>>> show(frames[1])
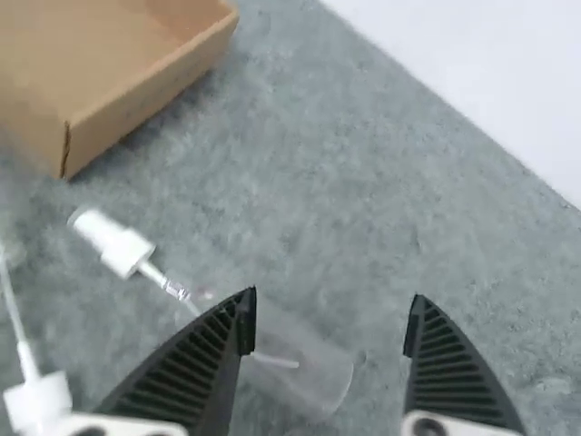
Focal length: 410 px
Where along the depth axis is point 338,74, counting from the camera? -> about 38.9 cm
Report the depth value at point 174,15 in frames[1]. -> about 29.5 cm
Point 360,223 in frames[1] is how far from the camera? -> about 32.8 cm
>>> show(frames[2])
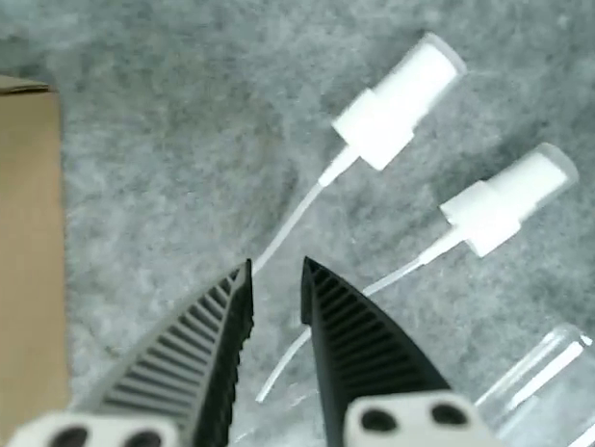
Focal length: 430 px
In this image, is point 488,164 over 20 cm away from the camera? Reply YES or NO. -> NO
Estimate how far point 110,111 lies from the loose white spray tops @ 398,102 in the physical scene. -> about 10.0 cm
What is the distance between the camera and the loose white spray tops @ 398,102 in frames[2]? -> about 14.5 cm
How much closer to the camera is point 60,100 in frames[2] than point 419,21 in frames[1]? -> 25.4 cm
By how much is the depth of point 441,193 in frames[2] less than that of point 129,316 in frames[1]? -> 6.2 cm
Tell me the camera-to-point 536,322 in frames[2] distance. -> about 17.4 cm
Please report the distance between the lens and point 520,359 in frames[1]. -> about 35.5 cm
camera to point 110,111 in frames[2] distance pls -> about 15.5 cm
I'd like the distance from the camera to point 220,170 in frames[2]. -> about 16.0 cm
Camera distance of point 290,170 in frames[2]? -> about 15.8 cm
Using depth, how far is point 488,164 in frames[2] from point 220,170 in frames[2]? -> about 9.5 cm
